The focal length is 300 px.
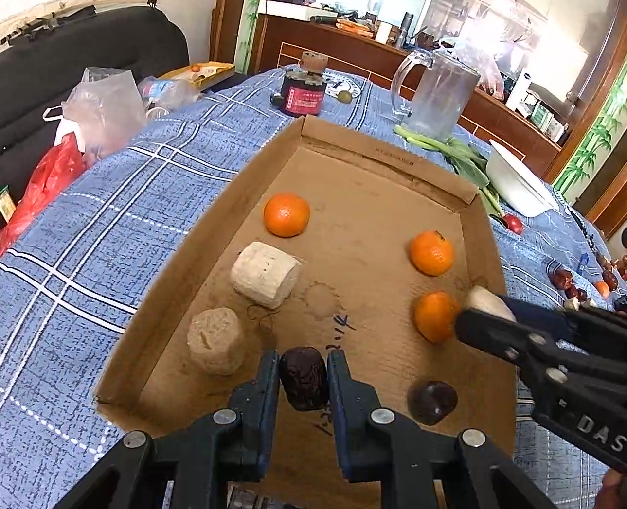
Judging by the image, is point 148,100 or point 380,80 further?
point 380,80

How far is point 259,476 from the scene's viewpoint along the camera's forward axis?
6.0 cm

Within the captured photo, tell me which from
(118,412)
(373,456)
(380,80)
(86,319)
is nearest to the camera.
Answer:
(373,456)

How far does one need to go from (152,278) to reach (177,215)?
5.9 cm

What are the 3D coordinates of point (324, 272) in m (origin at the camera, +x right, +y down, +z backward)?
(0.008, 0.012, -0.201)

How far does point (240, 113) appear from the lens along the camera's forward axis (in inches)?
12.78

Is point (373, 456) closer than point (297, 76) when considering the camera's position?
Yes

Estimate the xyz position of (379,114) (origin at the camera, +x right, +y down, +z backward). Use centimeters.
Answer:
(11.1, -23.7, -45.4)

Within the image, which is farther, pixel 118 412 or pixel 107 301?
pixel 107 301

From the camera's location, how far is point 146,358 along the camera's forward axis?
12.5 cm

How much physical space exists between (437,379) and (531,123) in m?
1.037

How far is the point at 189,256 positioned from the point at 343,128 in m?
0.209

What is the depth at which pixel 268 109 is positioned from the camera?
36.3 cm

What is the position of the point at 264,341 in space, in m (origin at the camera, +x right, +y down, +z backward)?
(-0.027, 0.048, -0.158)

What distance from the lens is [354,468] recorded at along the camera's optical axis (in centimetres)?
6.0

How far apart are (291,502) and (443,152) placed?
1.477 feet

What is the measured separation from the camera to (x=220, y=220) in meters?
0.183

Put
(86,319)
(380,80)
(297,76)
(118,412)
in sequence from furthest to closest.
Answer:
(380,80)
(297,76)
(86,319)
(118,412)

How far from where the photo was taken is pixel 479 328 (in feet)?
0.399

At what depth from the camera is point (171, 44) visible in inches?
34.09

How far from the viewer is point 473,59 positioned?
74.1 centimetres

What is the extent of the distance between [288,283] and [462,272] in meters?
0.166

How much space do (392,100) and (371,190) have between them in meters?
0.208
